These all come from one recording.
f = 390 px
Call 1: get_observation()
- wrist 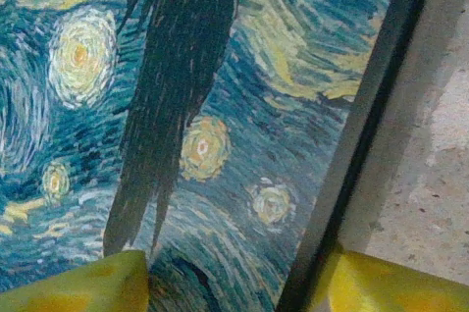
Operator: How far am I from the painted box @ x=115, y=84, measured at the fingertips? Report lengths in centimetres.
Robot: 5.8
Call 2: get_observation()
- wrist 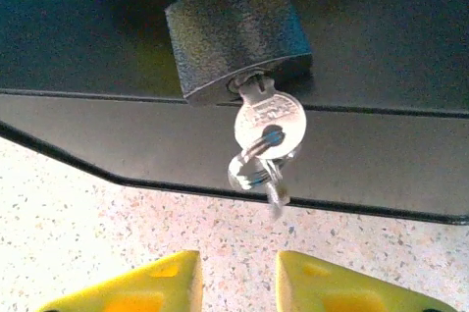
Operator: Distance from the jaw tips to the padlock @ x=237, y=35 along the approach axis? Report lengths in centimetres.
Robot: 2.2
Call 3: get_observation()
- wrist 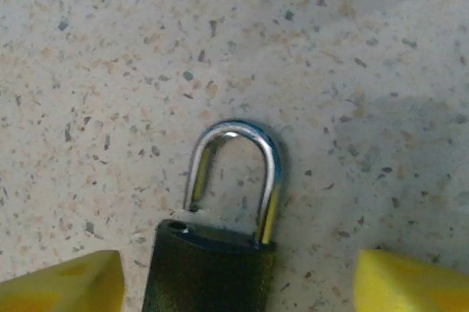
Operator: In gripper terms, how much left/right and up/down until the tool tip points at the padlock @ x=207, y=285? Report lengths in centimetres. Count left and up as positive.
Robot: (+0.8, -0.5)
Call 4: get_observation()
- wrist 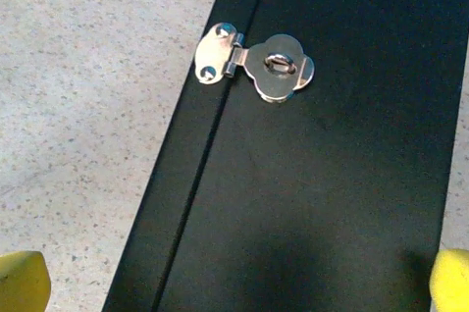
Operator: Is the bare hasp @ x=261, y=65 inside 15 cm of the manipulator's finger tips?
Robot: Yes
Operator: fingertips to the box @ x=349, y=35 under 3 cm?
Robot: No
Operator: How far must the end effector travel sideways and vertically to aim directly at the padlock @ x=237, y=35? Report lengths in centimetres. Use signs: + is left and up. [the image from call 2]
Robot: (+0.1, +5.2)
